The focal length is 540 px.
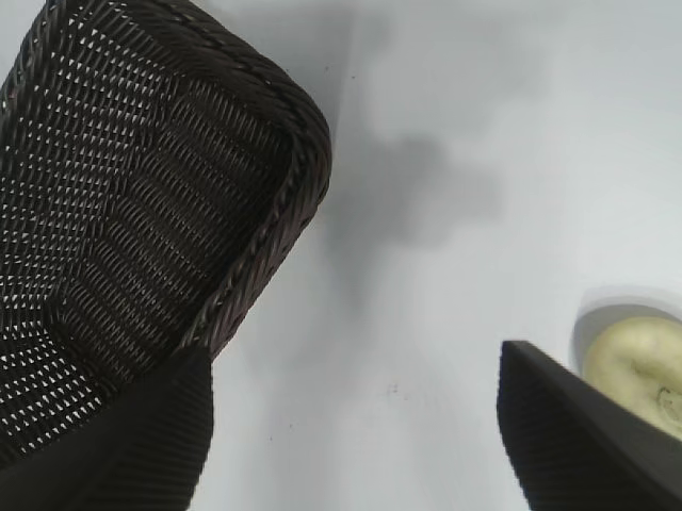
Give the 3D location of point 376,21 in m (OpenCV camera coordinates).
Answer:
(0.020, -0.136, 0.337)

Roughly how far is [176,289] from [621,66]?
296 mm

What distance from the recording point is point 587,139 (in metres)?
0.288

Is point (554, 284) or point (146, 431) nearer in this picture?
point (146, 431)

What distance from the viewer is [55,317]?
14.66 inches

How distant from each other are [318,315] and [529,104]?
17.1cm

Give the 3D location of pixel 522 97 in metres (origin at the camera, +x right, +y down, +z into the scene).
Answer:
(0.098, -0.080, 0.301)

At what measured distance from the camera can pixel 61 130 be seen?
0.335 m

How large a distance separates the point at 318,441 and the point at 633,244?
0.676ft

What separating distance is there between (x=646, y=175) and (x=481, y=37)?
0.117 m

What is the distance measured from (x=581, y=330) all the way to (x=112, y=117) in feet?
1.007

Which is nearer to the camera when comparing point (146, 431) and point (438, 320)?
point (146, 431)

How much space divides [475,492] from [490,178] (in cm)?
17.0

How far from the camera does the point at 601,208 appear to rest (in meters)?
0.282

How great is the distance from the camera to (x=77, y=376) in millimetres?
350

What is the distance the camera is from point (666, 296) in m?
0.269

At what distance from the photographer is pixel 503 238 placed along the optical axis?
0.298 metres

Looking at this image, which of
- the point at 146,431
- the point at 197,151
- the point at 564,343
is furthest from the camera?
the point at 197,151

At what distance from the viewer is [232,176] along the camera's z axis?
0.350 metres

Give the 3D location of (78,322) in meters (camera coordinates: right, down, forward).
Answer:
(-0.179, 0.053, 0.370)

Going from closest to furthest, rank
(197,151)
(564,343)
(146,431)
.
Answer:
(146,431) → (564,343) → (197,151)

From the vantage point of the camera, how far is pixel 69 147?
13.46 inches

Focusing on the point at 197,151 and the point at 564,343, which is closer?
the point at 564,343
